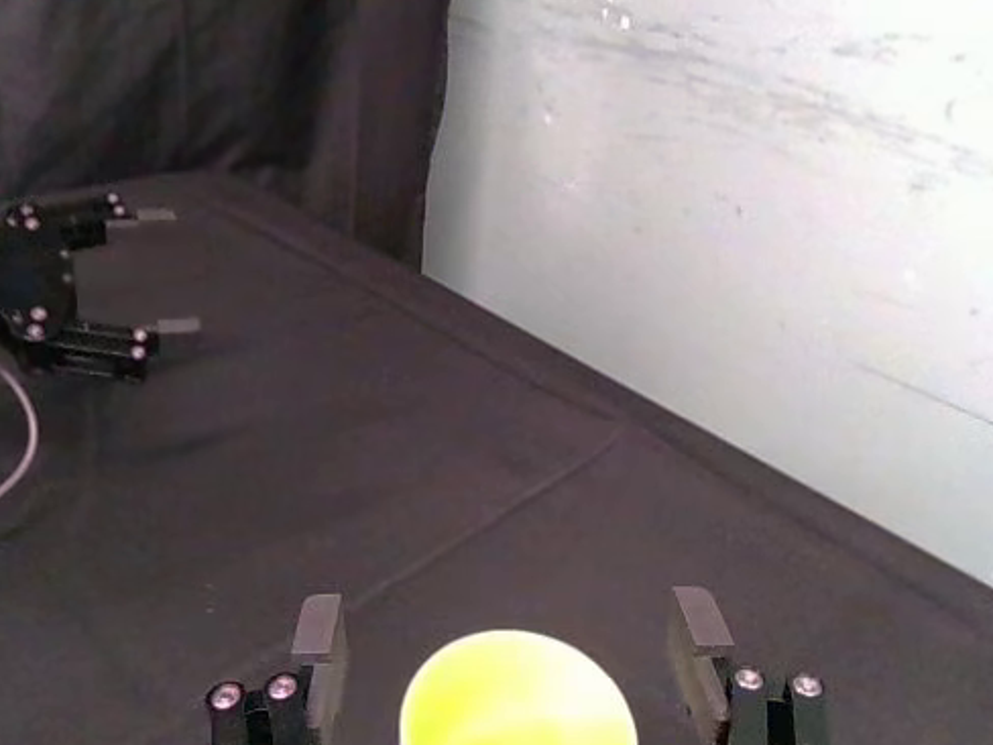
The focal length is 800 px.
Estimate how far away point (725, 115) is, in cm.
71.0
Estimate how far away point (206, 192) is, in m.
0.795
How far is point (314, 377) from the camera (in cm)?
52.4
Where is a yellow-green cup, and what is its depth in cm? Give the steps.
Position in the image: (503, 707)
Edges: (401, 715), (627, 706)
Size in the image = sqrt((627 - 401)^2 + (715 - 706)^2) = 226 px
True size: about 6.2 cm
Distance from the camera = focal length * true size / size in the image = 800 * 6.2 / 226 = 21.9 cm
